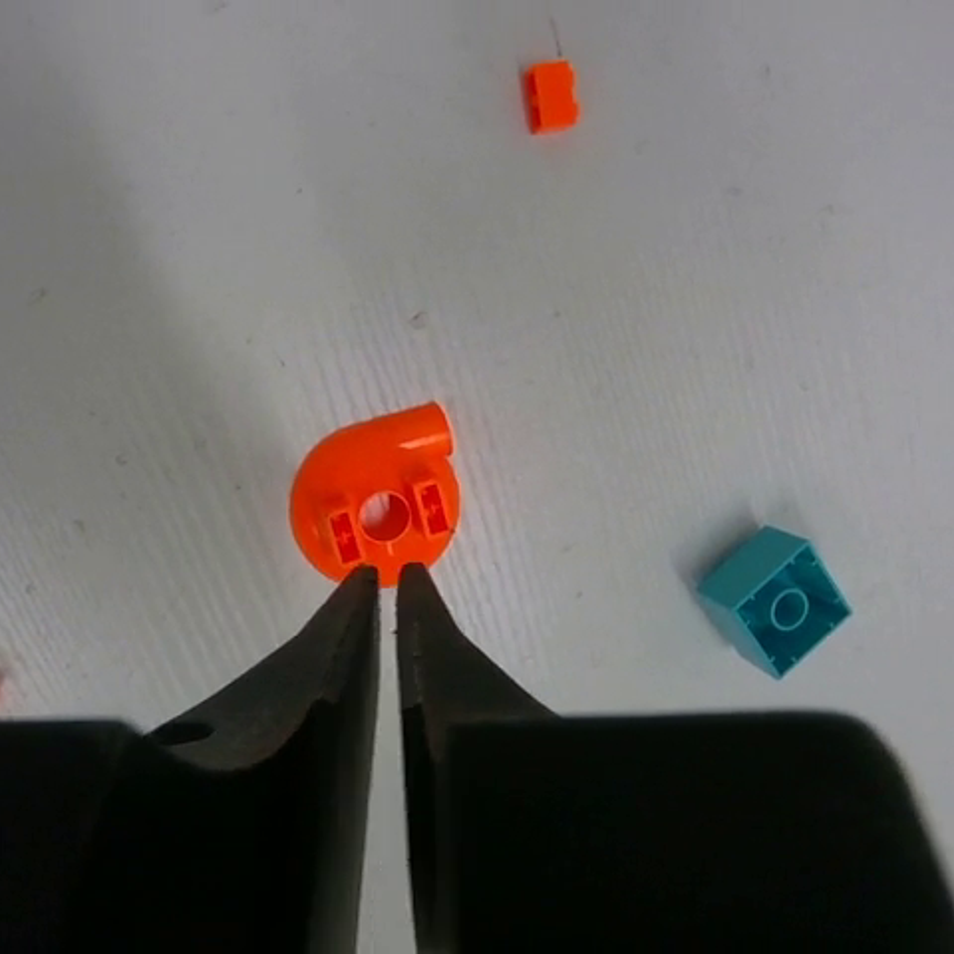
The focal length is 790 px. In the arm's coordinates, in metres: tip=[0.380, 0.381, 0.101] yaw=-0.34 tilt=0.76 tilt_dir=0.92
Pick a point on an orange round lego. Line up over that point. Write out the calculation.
Orange round lego: at (376, 497)
Going straight down, the gripper lands at: (335, 522)
Error right in the picture: about 0.011 m
Error up in the picture: about 0.006 m
Picture right, in the arm's axes = (cos(yaw), sin(yaw)) = (cos(-0.34), sin(-0.34)) = (0.943, -0.333)
Picture up, in the arm's axes = (-sin(yaw), cos(yaw)) = (0.333, 0.943)
Move = error right * picture right + error up * picture up = 0.011 * (0.943, -0.333) + 0.006 * (0.333, 0.943) = (0.012, 0.002) m
Target = tip + move = (0.380, 0.381) + (0.012, 0.002) = (0.392, 0.383) m
Distance to move = sqrt(0.012^2 + 0.002^2) = 0.012 m
Lined up before the move (within 0.02 m)? 0.012 < 0.02, so yes
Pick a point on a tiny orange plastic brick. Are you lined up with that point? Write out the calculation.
Tiny orange plastic brick: at (547, 80)
Going straight down, the gripper lands at: (335, 522)
Error right in the picture: about 0.058 m
Error up in the picture: about 0.113 m
Picture right, in the arm's axes = (cos(yaw), sin(yaw)) = (cos(-0.34), sin(-0.34)) = (0.943, -0.333)
Picture up, in the arm's axes = (-sin(yaw), cos(yaw)) = (0.333, 0.943)
Move = error right * picture right + error up * picture up = 0.058 * (0.943, -0.333) + 0.113 * (0.333, 0.943) = (0.092, 0.087) m
Target = tip + move = (0.380, 0.381) + (0.092, 0.087) = (0.472, 0.468) m
Distance to move = sqrt(0.092^2 + 0.087^2) = 0.127 m
Lined up (within 0.02 m)? 0.127 >= 0.02, so no
